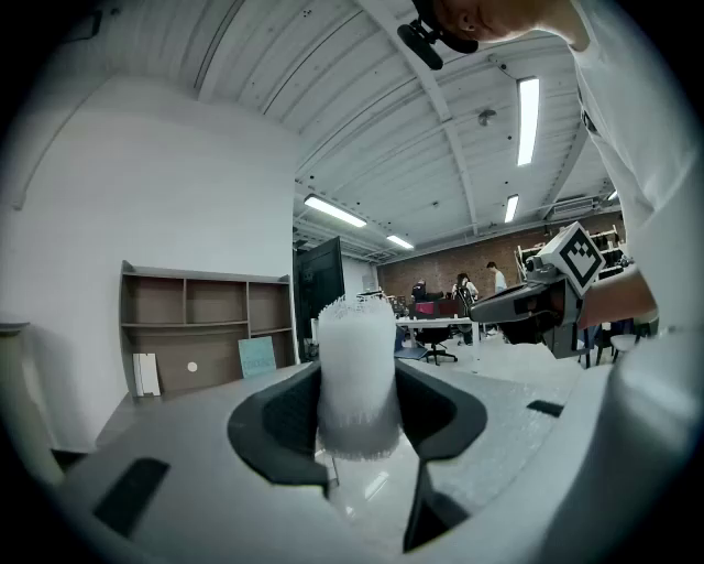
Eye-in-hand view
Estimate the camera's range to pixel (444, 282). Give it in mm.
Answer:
The depth is 4930 millimetres.
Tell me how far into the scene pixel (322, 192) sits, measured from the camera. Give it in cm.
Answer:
The depth is 257.6 centimetres.
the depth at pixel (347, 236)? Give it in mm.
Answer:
Approximately 4121 millimetres.
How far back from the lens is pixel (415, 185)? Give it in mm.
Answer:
2543 millimetres.
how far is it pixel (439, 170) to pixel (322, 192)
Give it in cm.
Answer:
Roughly 192.1 centimetres in a straight line.
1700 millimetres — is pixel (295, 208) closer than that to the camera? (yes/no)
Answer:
no
